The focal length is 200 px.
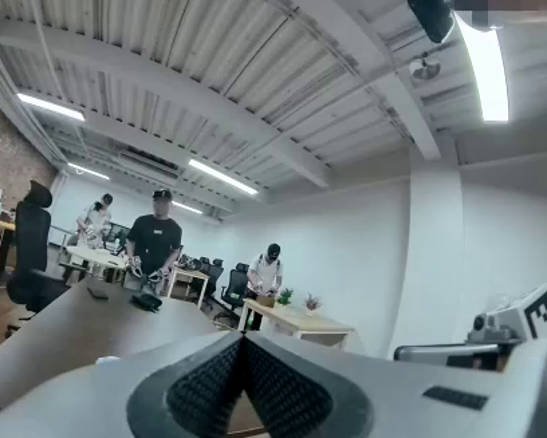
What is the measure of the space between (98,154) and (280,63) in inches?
184.96

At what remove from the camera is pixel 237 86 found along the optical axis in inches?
82.20

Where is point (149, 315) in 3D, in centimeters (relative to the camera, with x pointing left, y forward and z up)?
(60.8, 82.9, -48.6)

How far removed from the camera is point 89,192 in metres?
4.077

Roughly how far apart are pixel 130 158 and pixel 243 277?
352.4cm

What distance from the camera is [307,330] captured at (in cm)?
173.2

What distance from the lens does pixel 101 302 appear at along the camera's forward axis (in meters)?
0.713

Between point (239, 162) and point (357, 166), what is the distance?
6.651 feet

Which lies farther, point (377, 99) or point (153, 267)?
point (377, 99)

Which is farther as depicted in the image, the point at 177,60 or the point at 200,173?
the point at 200,173

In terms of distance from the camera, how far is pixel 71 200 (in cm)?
379.1

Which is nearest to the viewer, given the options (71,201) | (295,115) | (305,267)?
(295,115)

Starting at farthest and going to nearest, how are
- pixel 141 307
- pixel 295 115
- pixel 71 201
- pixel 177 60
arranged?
pixel 71 201 > pixel 295 115 > pixel 177 60 > pixel 141 307

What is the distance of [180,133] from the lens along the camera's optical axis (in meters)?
3.096

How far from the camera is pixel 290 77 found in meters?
1.888

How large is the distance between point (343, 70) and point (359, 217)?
1.783 m

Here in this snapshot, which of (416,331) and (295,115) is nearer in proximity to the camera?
(416,331)

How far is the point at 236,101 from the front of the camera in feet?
7.588

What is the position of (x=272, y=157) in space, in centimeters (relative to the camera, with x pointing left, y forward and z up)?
(-0.3, 337.4, 104.1)

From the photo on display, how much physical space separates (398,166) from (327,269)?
1.669 metres

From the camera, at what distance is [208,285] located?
4.297 metres

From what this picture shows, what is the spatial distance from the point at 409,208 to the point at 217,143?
9.724 feet

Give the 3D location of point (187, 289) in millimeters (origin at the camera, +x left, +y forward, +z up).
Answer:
(2078, 4460, -1745)
